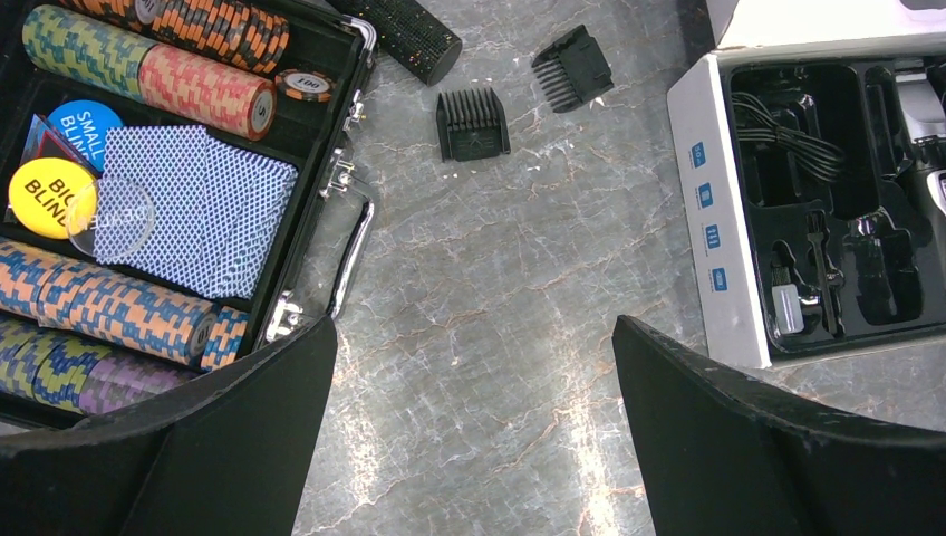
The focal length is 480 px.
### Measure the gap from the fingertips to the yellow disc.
My estimate: 309 mm.

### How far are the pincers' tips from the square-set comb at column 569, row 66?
274 mm.

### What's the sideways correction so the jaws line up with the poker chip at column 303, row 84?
Around 112 mm left.

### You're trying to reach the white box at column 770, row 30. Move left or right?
From what I can see, right.

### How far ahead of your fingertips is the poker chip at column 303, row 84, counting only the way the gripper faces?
212 mm along the approach axis.

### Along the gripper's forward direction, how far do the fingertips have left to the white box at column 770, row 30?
Roughly 236 mm.

